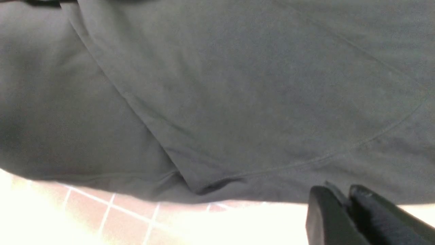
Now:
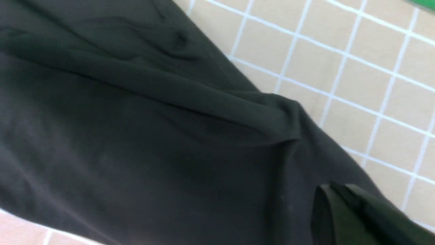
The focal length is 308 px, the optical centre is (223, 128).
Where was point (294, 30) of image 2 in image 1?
out of view
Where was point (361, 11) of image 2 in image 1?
out of view
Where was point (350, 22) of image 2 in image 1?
out of view
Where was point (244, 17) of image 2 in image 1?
out of view
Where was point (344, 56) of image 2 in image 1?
out of view
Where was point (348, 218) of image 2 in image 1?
on the gripper
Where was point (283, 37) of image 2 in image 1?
out of view
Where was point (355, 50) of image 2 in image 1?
out of view
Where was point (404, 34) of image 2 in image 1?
out of view
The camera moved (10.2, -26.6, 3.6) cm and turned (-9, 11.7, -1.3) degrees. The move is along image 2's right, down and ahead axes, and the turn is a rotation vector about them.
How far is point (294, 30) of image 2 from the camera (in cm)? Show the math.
In image 1: out of view, so can't triangulate
Estimated depth: about 27.0 cm
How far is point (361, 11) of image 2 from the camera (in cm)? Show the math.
In image 1: out of view, so can't triangulate
Estimated depth: about 26.9 cm
